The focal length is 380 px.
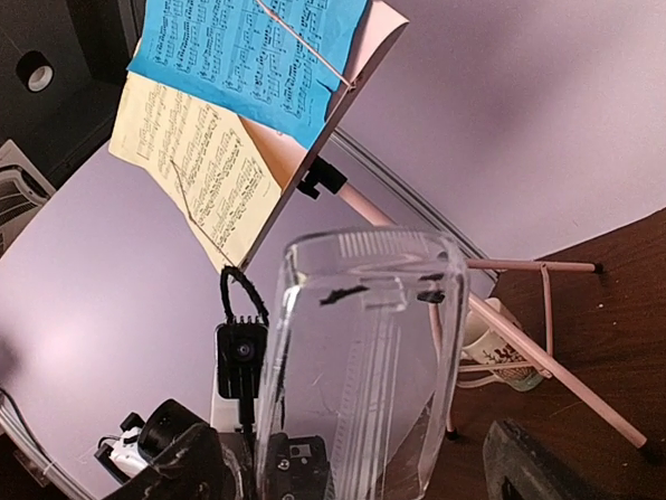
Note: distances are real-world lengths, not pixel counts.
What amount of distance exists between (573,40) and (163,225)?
0.824m

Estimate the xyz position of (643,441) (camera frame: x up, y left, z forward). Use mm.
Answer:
(-187, -296, 247)

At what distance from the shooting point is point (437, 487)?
50.8 centimetres

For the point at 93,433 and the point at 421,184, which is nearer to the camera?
the point at 93,433

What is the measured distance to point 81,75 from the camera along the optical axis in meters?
2.475

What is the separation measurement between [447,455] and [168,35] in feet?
2.400

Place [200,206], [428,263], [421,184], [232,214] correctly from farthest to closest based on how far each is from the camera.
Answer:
[421,184] > [200,206] > [232,214] > [428,263]

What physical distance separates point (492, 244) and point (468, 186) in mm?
173

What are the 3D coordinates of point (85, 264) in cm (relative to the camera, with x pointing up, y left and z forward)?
(-3.3, 53.3, 69.9)

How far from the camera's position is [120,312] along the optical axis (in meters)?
0.698

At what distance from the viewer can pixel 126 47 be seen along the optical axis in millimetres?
2212

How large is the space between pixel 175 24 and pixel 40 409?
2.553 ft

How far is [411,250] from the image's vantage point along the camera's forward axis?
0.072 metres

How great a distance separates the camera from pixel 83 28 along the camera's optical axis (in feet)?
6.878

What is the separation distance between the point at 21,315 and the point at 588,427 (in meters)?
1.028

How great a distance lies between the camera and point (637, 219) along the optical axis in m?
0.511

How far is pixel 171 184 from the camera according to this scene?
1.695 ft

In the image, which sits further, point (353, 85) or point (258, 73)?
point (258, 73)

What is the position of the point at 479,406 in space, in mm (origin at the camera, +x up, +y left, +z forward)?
(-270, -250, 582)

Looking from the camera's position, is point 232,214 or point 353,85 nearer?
point 353,85

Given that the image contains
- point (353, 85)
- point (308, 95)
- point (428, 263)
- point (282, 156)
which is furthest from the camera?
point (282, 156)

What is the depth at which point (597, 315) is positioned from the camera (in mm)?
472

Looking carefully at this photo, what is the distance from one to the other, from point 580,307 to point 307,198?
1.992ft
